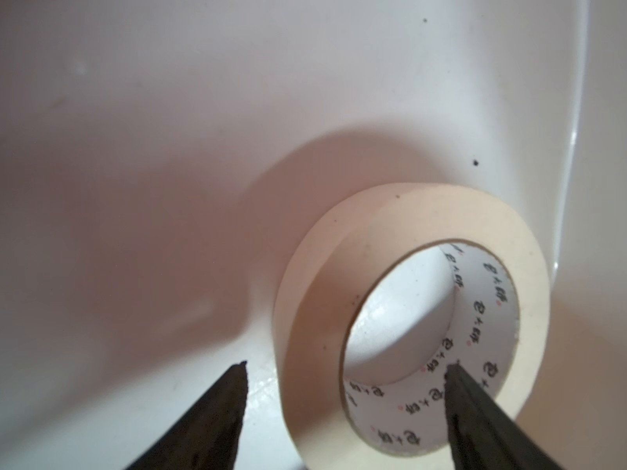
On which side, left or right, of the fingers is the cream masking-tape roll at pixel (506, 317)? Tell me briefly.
My answer: right.
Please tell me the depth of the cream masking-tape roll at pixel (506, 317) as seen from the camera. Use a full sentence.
The camera is 4.5 in from the cream masking-tape roll at pixel (506, 317).
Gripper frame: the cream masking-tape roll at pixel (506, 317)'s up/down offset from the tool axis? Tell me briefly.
Go 0.2 in up.
